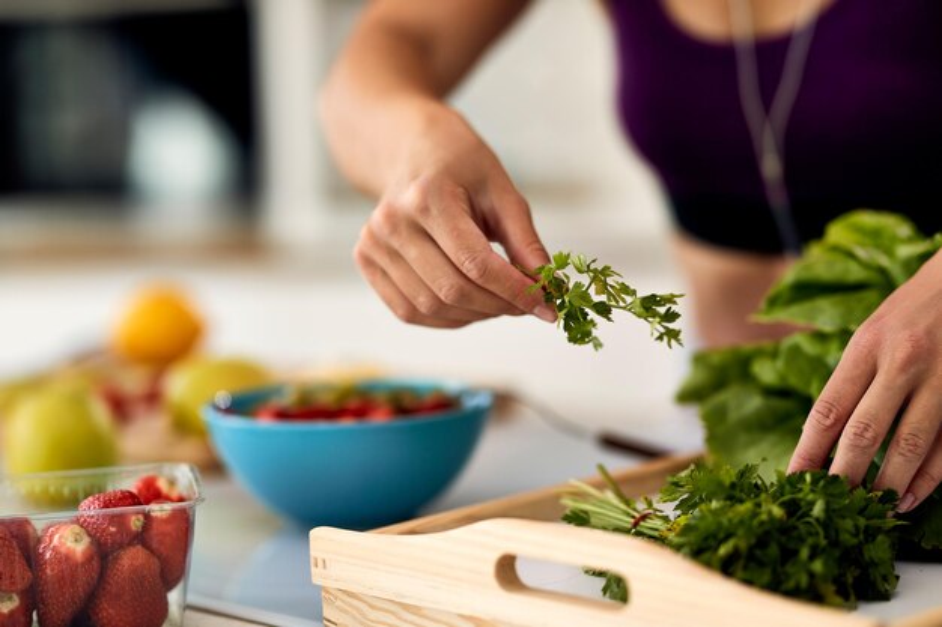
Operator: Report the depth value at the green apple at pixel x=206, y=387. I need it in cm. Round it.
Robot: 151cm.
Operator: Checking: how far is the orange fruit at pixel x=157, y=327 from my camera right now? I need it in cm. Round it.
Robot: The depth is 184cm.
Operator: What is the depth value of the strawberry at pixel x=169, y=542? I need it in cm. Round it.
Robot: Maybe 103cm.
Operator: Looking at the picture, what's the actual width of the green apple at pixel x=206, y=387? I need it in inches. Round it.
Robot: 3in
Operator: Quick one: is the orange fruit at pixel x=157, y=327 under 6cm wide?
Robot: no
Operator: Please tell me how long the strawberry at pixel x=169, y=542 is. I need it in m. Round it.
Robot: I'd say 0.05m.
